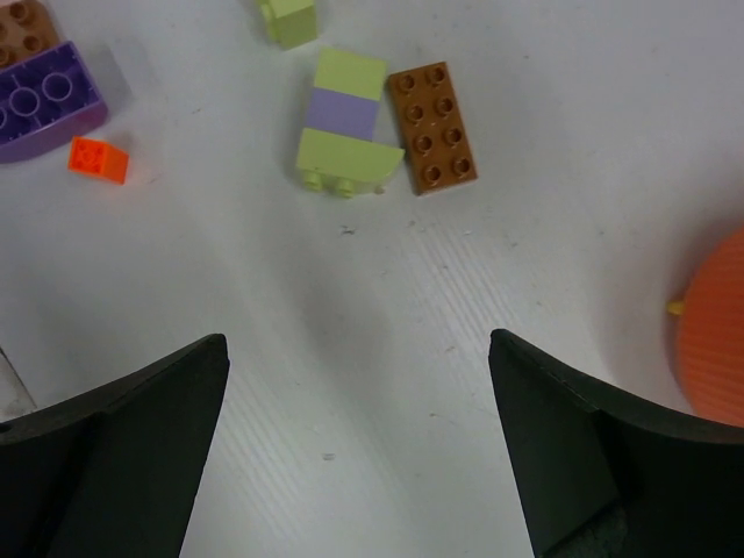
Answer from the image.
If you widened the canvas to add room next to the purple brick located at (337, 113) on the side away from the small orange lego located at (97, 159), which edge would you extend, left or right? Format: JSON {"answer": "right"}
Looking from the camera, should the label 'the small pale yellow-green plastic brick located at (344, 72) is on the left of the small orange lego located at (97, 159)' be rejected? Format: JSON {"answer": "yes"}
